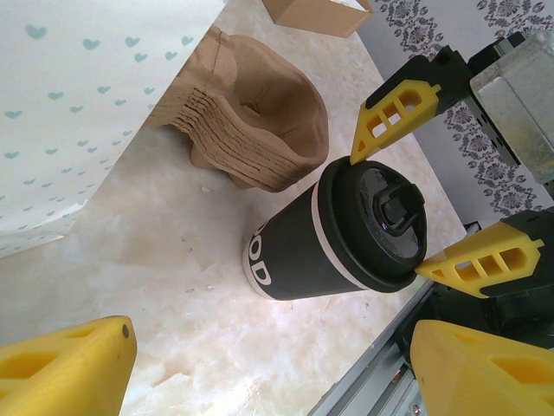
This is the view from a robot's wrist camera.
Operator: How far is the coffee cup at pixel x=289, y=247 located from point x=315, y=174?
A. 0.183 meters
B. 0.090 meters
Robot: A.
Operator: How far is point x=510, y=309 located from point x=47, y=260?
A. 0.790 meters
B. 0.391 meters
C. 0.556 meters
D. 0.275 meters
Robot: B.
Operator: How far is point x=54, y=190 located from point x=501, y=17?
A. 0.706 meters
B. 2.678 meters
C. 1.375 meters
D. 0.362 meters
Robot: A.
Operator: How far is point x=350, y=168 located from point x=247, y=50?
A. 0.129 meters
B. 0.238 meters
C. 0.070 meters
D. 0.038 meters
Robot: A.
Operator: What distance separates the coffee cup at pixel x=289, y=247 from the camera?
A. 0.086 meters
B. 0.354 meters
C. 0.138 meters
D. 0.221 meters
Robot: D.
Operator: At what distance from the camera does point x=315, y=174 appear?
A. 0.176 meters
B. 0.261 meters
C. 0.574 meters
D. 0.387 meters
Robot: D.
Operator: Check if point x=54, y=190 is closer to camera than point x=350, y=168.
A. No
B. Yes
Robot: B.
